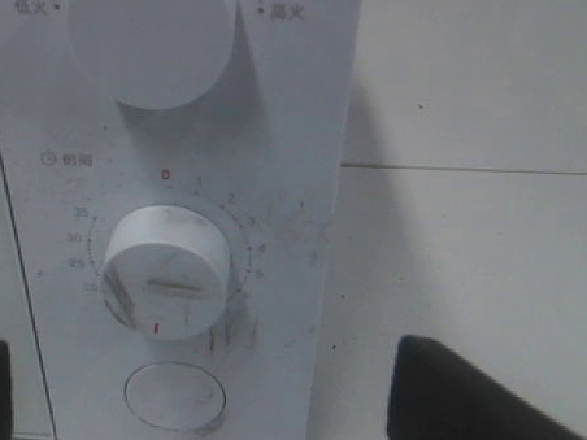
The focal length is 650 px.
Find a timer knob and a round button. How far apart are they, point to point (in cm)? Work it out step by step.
Timer knob: at (169, 270), depth ~ 17.5 cm
Round button: at (173, 399), depth ~ 22.8 cm
Difference across the image ~ 5.0 cm
Depth difference = 22.8 - 17.5 = 5.3 cm
Straight-line distance = sqrt(difference across the image**2 + depth difference**2) = sqrt(5.0**2 + 5.3**2) = 7.3 cm
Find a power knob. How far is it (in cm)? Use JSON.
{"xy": [152, 14], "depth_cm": 13.7}
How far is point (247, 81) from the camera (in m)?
0.161
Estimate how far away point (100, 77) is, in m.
0.146
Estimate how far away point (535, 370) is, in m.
0.303
